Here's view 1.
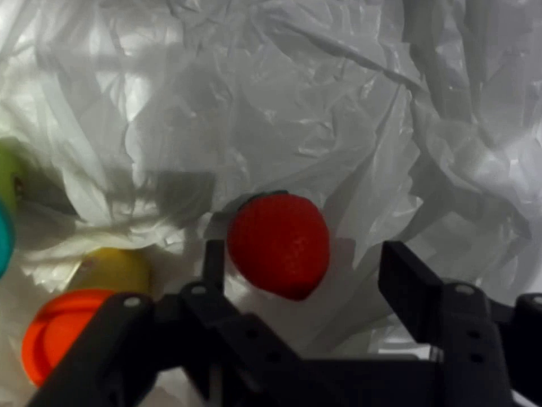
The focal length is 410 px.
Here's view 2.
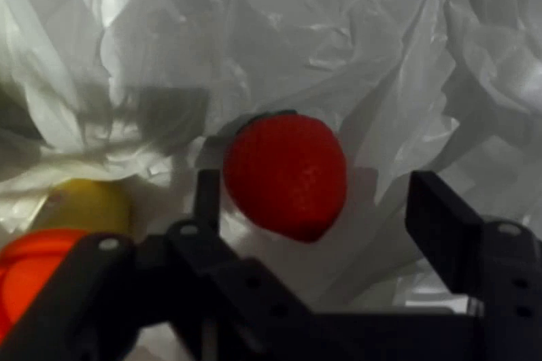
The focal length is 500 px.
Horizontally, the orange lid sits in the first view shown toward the left.
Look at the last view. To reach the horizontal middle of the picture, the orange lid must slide right.
